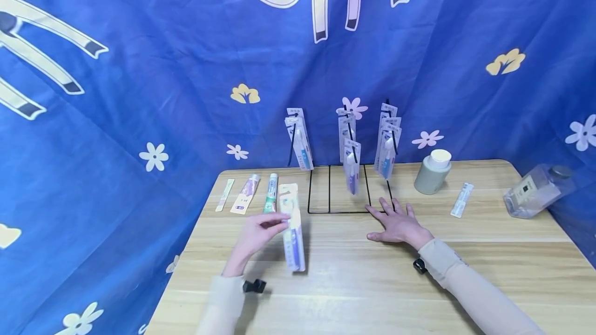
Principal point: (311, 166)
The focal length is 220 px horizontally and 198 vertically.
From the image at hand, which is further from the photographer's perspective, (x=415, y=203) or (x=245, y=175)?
(x=245, y=175)

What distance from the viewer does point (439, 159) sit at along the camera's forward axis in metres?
0.57

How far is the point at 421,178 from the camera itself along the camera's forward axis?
0.65 m

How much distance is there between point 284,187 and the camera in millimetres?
508

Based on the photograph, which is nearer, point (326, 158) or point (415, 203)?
point (415, 203)

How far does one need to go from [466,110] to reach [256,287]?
0.71 meters

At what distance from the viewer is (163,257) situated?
23.64 inches

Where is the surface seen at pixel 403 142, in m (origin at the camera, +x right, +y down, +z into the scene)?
(0.292, -0.085, 0.700)

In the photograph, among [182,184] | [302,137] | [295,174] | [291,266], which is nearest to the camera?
[291,266]

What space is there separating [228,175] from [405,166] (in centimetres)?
63.3

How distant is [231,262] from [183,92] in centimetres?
46.7

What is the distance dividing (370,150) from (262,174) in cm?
39.3

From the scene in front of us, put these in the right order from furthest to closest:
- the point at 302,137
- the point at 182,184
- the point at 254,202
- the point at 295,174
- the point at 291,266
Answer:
the point at 295,174, the point at 254,202, the point at 182,184, the point at 302,137, the point at 291,266

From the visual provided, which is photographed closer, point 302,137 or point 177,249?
point 302,137

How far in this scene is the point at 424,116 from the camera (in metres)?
0.61

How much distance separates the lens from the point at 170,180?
60.0 cm

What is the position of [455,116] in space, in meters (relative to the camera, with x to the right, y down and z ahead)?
(0.396, -0.154, 0.606)

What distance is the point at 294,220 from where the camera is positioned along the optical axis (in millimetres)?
505

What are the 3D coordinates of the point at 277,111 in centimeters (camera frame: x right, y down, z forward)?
(-9.1, -16.3, 58.5)

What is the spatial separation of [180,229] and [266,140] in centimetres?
39.0

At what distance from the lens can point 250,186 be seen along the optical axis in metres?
0.74

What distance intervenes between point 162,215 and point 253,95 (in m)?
0.43

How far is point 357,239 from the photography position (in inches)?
23.26
